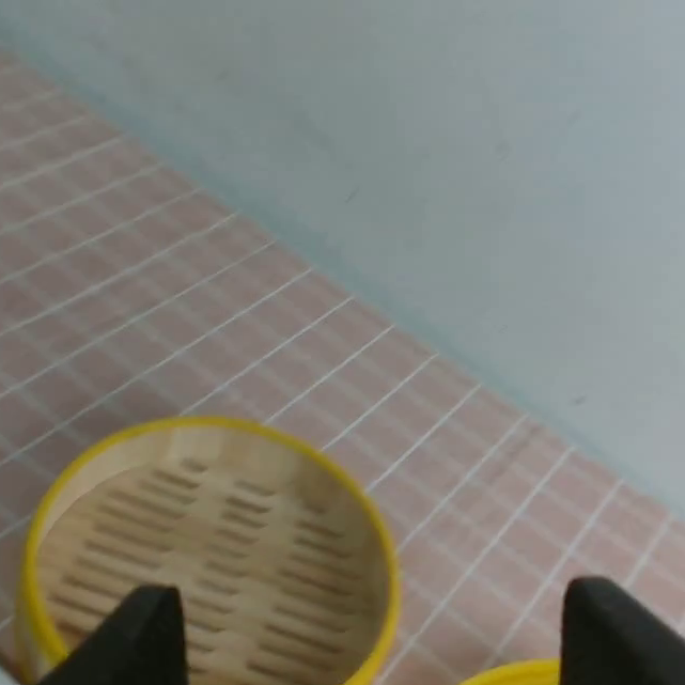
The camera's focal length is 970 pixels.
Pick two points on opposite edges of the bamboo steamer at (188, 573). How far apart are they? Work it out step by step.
Physical span ~ 22.3 cm
Endpoints: (46, 496), (375, 676)
Apparent span = sqrt((375 - 46)**2 + (676 - 496)**2) = 375 px
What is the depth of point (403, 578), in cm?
68.7
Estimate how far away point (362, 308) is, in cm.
90.4
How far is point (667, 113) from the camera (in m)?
0.662
